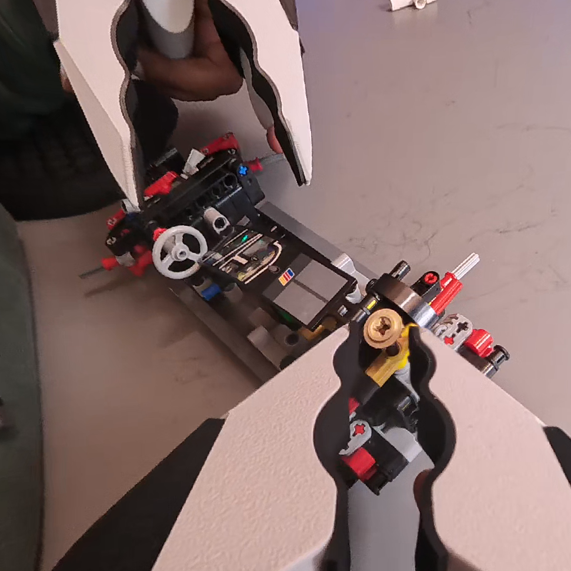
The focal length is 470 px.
Which is the more faraway one, point (383, 526) or point (450, 394)?
point (383, 526)
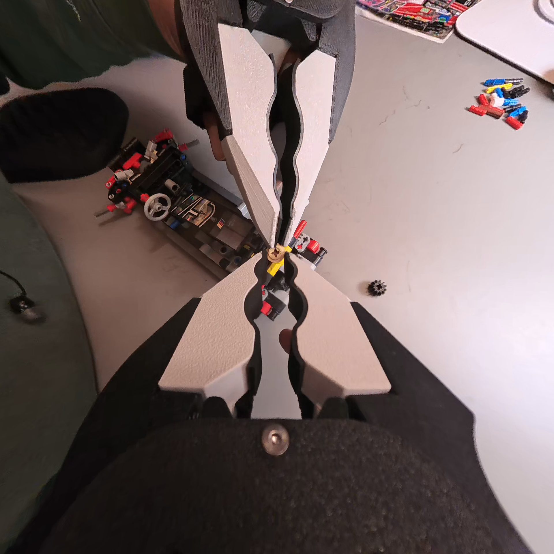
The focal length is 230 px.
Which is the more faraway one, point (328, 142) or point (238, 401)?
point (238, 401)
